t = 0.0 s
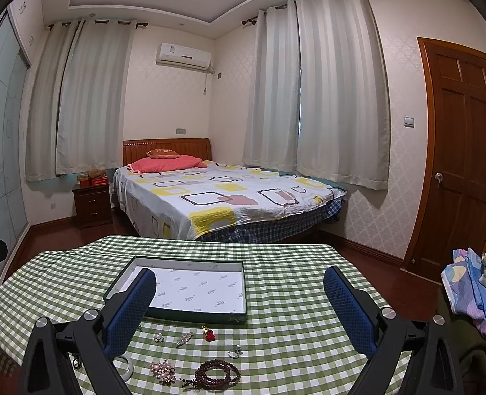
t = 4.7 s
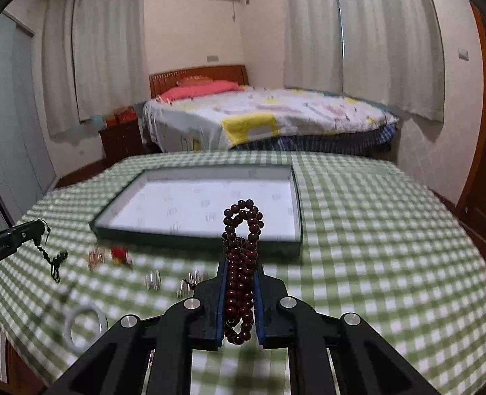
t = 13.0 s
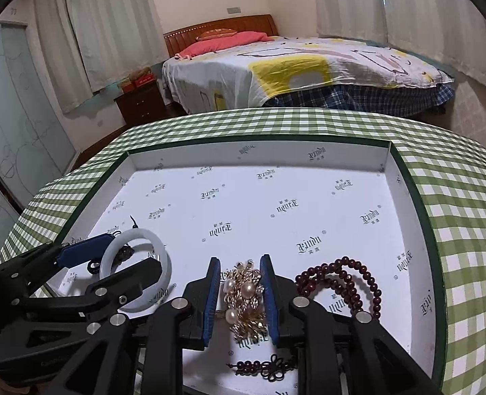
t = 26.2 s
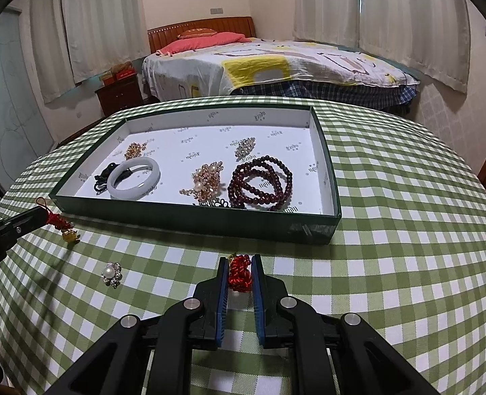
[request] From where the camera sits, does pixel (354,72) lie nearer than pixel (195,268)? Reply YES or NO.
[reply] NO.
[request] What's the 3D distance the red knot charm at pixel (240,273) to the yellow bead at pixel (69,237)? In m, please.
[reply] 0.19
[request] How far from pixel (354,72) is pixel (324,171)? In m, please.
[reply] 0.85
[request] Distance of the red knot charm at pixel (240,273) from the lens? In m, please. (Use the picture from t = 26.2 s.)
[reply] 0.11
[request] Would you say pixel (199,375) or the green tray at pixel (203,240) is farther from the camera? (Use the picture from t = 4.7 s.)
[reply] green tray at pixel (203,240)
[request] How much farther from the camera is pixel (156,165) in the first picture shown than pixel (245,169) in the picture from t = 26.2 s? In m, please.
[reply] 2.02
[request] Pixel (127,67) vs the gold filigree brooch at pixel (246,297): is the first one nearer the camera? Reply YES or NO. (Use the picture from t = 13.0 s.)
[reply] NO.
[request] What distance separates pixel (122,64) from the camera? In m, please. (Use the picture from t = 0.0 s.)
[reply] 1.94
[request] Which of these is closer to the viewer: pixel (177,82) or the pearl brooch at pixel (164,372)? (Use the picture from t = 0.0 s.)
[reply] pearl brooch at pixel (164,372)
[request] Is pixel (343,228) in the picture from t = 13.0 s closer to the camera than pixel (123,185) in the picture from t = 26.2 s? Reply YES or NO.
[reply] YES.
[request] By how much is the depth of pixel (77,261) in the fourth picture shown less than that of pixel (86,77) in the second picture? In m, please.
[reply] 1.39
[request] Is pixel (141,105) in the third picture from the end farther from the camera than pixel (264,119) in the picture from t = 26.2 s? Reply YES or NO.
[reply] YES.
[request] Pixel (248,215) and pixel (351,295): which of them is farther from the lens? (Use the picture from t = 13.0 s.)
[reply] pixel (248,215)
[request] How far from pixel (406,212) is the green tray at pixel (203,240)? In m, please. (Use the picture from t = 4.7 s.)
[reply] 0.36
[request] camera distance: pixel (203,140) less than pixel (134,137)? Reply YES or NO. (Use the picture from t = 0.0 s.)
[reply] NO.
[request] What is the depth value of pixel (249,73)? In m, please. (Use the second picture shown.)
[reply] 2.65
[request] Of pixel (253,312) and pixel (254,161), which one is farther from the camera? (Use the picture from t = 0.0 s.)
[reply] pixel (254,161)
